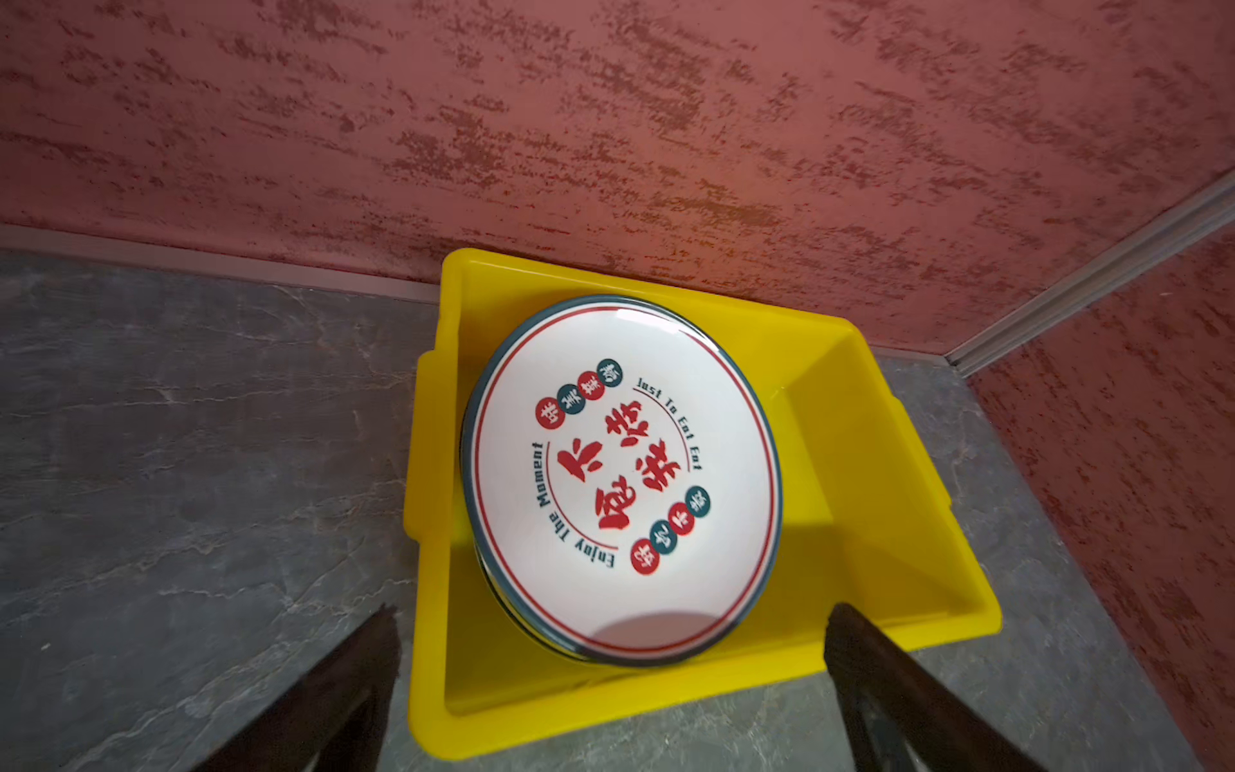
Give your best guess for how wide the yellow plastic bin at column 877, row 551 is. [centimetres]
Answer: 24cm
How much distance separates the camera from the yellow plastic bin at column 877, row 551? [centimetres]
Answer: 36cm
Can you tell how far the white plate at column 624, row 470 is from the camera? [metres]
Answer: 0.27m
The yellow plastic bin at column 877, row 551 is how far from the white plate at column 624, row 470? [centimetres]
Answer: 25cm
